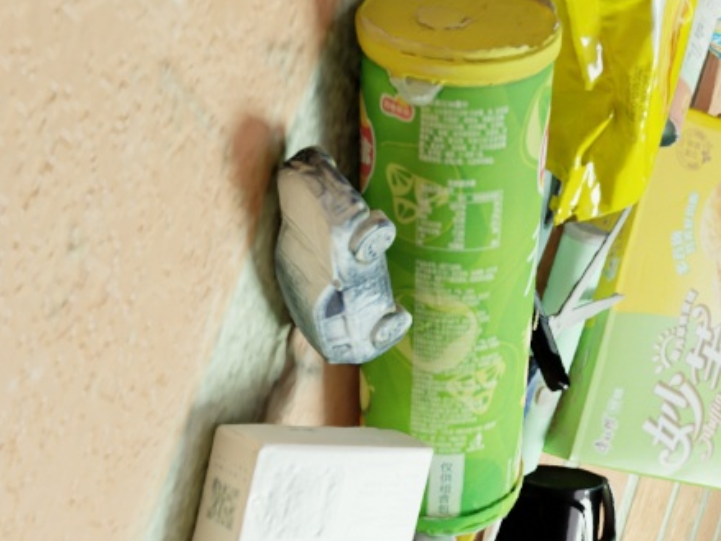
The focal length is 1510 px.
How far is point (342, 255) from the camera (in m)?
0.49
